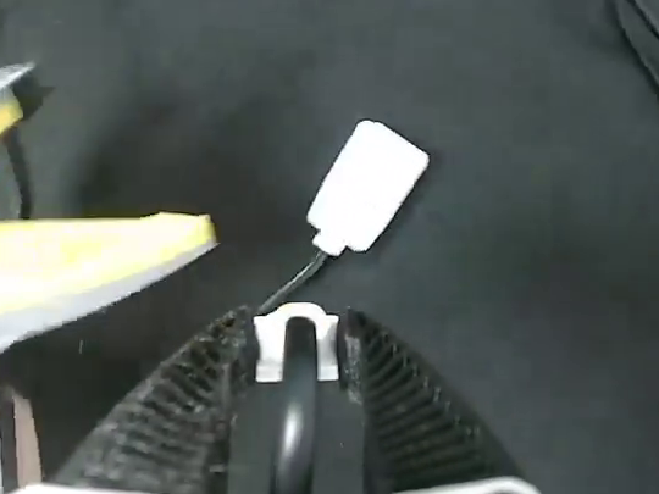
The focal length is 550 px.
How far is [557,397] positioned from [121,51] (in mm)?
252

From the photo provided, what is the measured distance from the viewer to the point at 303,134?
0.244 metres

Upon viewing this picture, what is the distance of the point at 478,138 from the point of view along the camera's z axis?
0.799 ft

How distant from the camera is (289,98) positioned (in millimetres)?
242

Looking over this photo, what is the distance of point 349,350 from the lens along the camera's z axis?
0.122m

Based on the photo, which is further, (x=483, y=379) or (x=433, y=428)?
(x=483, y=379)

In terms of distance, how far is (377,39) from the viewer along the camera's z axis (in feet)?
0.778

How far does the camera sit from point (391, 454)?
0.291ft

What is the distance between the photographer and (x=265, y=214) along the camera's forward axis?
0.822 feet

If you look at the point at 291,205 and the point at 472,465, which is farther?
the point at 291,205

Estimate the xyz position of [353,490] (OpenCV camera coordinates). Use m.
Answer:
(0.012, 0.121, 0.274)

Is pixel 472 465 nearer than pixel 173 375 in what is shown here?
Yes

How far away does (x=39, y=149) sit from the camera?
0.246 meters

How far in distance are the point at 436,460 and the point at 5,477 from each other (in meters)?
0.274

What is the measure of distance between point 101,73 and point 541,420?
10.05 inches

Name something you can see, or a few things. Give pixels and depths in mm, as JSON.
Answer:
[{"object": "small white plug", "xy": [271, 347], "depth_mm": 135}]

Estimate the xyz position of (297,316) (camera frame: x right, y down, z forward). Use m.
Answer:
(-0.008, 0.017, 0.137)

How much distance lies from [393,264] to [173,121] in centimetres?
11.6
